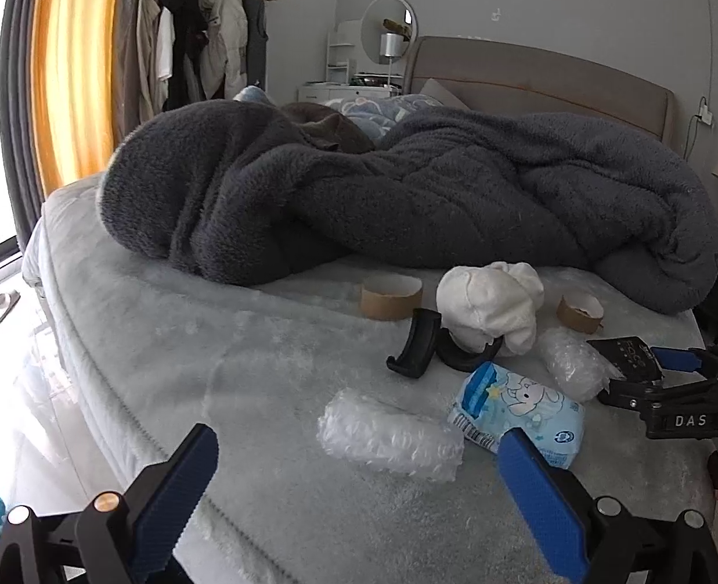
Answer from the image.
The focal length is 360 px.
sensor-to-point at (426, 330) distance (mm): 240
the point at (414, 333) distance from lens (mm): 244
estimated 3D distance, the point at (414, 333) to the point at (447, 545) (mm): 145
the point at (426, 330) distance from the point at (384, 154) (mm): 288
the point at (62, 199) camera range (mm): 646
